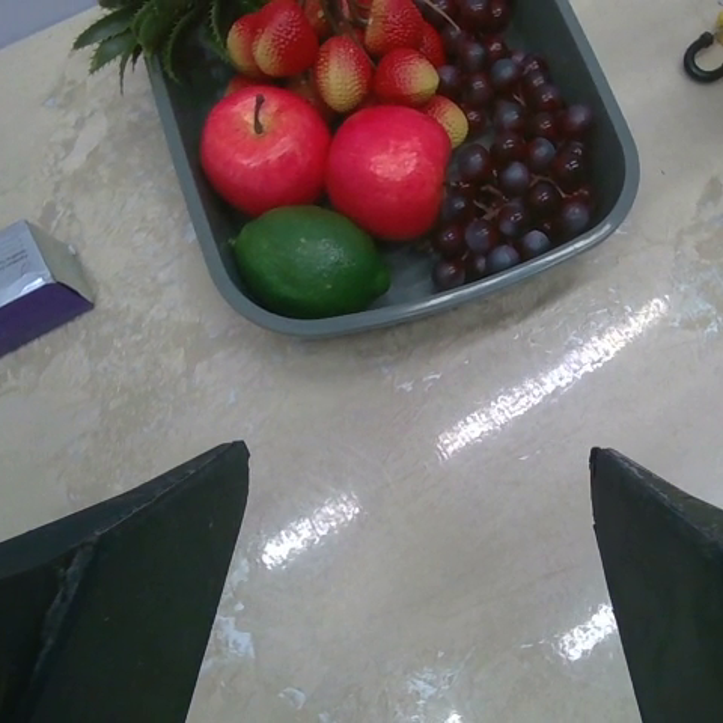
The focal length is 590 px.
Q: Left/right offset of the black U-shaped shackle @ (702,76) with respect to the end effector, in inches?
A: 7.7 in right.
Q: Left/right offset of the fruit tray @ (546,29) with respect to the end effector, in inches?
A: 2.9 in right.
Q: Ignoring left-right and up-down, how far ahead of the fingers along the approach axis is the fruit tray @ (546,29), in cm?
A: About 34.1 cm.
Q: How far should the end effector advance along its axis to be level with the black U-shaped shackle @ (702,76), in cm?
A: About 35.6 cm.
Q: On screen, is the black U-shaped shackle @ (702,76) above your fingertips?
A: Yes.
